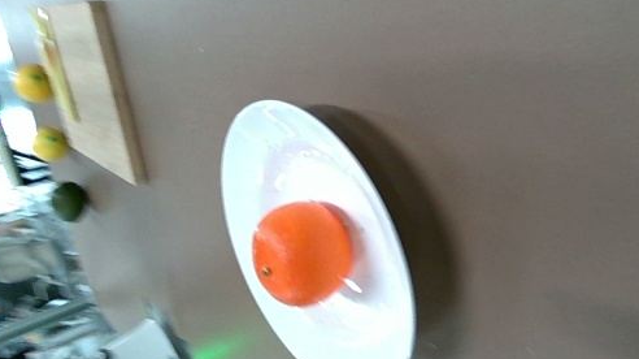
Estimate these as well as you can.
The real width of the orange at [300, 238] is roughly 7 centimetres.
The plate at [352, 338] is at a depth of 38 centimetres.
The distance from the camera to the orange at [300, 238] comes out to 33 centimetres.
